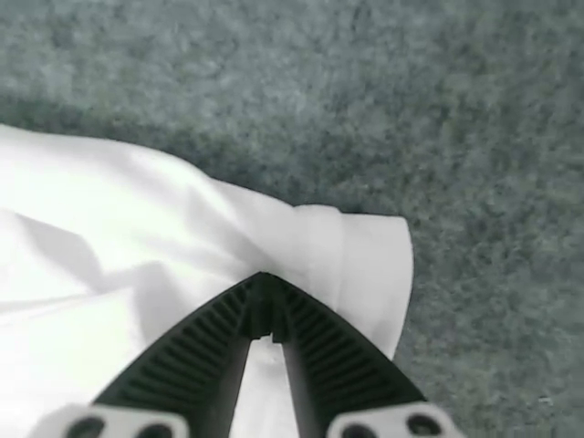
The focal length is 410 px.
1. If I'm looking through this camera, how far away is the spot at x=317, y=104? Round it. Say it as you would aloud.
Ten centimetres.
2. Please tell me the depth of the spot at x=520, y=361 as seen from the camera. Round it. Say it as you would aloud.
Thirteen centimetres.
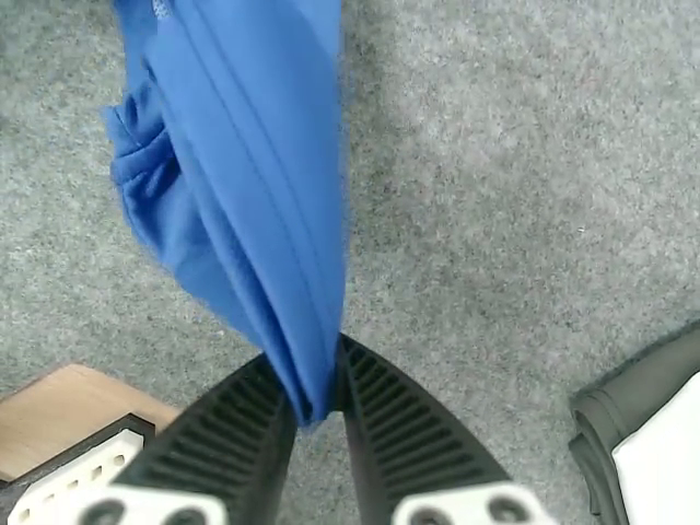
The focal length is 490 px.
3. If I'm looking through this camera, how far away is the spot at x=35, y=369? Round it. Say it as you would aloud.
Twenty-two centimetres.
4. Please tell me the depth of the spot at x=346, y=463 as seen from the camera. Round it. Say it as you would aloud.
Twenty-five centimetres.
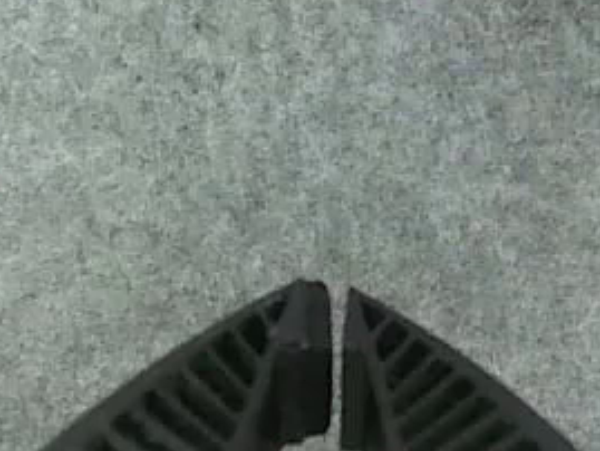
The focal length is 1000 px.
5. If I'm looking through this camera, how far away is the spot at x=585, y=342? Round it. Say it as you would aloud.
Twenty-six centimetres.
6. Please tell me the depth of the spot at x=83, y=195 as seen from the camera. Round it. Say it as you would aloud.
Twenty-four centimetres.
